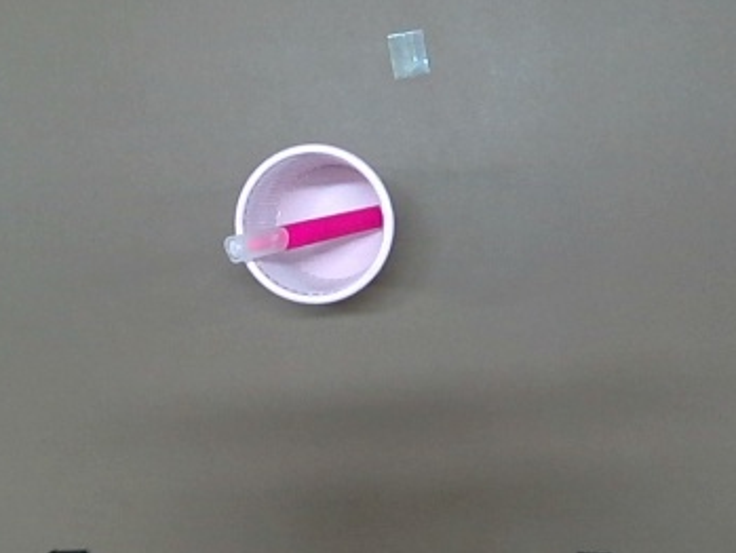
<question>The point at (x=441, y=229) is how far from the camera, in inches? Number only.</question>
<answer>21.4</answer>
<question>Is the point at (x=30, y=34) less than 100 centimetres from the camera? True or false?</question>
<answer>True.</answer>
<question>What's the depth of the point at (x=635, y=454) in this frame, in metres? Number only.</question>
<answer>0.553</answer>
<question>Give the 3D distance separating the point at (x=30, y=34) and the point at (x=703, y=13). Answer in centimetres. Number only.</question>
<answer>44.3</answer>
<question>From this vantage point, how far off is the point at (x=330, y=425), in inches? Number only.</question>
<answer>22.2</answer>
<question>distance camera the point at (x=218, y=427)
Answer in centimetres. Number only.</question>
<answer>57.0</answer>
